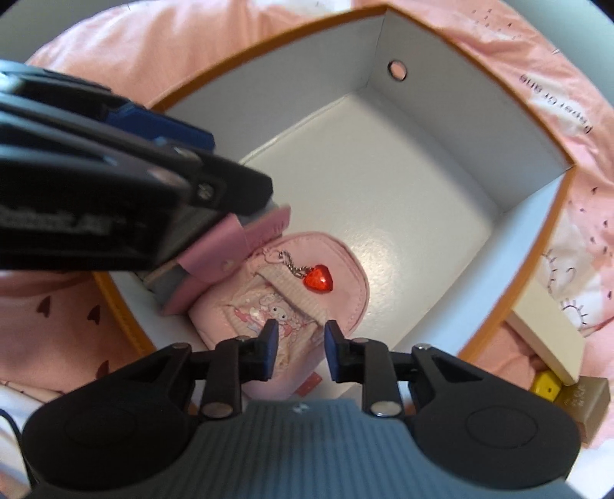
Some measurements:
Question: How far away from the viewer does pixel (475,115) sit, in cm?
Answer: 18 centimeters

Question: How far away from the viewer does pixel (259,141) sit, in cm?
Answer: 27 centimeters

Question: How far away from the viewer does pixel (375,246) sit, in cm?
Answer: 24 centimeters

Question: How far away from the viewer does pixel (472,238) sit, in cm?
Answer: 24 centimeters

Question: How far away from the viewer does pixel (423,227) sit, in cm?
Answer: 24 centimeters

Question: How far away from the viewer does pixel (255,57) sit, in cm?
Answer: 18 centimeters

